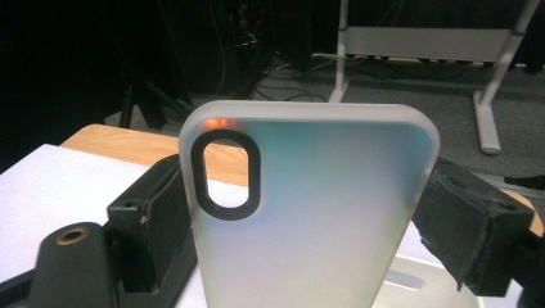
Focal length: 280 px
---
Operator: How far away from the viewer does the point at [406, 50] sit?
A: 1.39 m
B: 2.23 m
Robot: A
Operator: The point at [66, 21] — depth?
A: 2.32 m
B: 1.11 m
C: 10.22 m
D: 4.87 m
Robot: B
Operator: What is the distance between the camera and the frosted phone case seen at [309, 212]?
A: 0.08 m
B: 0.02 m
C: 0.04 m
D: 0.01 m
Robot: A
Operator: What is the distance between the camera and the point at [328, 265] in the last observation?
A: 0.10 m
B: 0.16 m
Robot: A
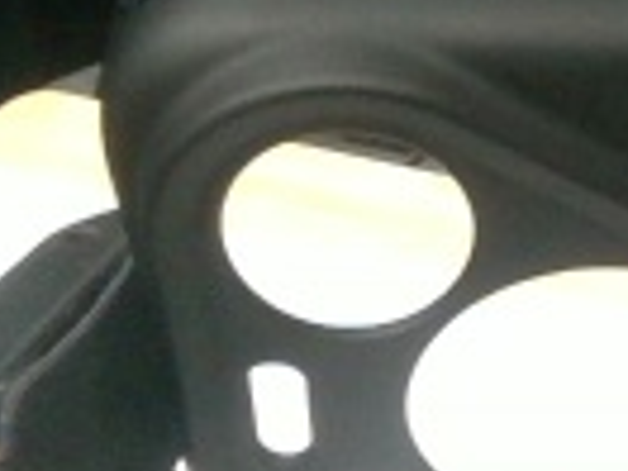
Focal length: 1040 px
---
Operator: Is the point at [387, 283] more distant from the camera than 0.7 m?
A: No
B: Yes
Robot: A
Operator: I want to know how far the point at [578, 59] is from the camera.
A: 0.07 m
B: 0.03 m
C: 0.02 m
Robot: A
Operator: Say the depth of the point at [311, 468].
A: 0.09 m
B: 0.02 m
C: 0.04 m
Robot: A
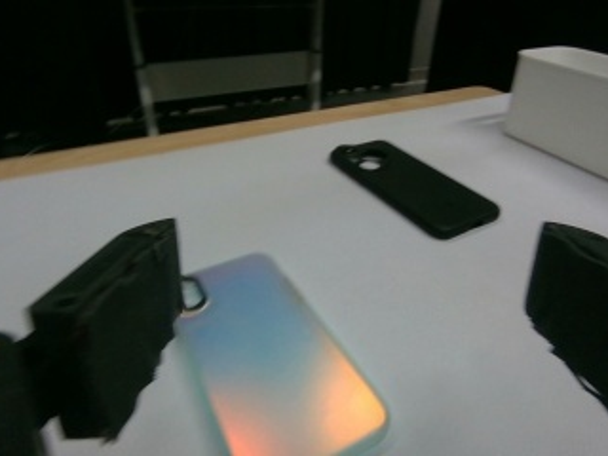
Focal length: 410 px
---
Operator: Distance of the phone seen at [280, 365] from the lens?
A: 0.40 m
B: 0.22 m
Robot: B
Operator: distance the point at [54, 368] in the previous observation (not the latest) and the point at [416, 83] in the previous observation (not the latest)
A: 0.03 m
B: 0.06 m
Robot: A
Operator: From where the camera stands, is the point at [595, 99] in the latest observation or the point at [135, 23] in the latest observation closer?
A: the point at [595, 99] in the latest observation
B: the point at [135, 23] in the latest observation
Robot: A
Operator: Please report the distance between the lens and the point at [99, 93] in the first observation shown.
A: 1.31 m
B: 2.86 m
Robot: A
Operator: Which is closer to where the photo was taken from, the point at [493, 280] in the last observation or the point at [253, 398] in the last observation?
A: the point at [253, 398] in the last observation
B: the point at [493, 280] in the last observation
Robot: A
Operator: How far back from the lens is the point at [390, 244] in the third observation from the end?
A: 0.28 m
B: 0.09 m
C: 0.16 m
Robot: B
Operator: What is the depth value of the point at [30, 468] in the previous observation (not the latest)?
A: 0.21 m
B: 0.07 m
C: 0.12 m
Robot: B
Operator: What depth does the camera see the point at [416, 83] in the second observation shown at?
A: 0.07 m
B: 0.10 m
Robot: A
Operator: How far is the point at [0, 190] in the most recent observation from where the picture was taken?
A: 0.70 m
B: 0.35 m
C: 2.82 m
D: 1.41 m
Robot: B
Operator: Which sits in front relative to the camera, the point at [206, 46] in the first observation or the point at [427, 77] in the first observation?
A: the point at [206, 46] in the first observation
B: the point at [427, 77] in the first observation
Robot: A
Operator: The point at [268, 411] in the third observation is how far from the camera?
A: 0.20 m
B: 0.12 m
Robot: A
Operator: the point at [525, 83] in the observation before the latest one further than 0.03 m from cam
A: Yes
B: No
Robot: A
